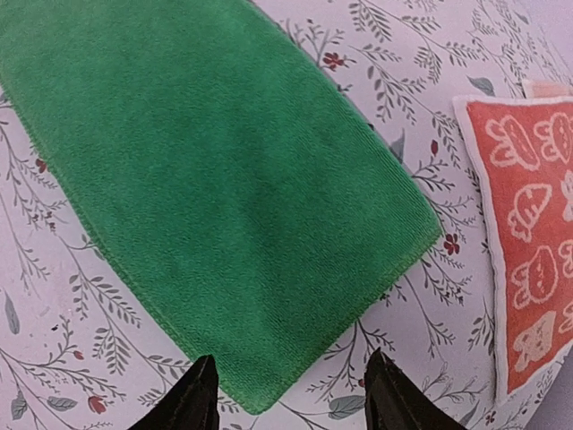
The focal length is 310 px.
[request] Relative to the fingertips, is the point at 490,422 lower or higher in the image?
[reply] lower
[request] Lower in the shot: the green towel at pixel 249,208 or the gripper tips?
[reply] the gripper tips
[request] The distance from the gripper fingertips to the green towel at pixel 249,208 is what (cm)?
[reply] 7.7 cm
